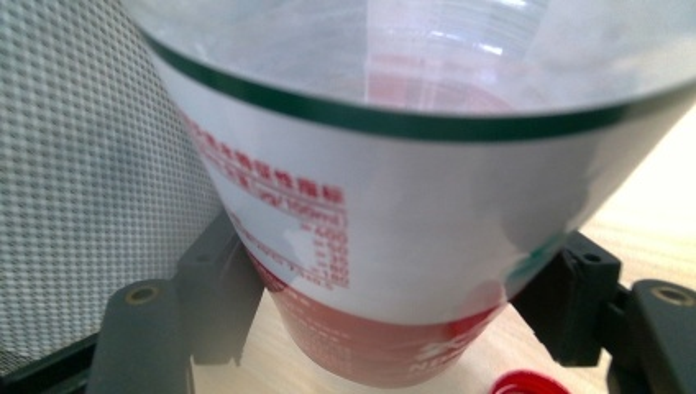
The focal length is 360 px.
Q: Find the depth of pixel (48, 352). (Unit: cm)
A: ~14.3 centimetres
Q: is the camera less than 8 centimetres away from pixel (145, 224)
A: nope
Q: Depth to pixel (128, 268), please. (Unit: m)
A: ~0.153 metres
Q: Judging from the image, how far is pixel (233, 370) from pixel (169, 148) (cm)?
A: ~10.5 centimetres
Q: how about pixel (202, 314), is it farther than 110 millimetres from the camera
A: nope
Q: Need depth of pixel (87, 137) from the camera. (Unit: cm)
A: ~12.8 centimetres
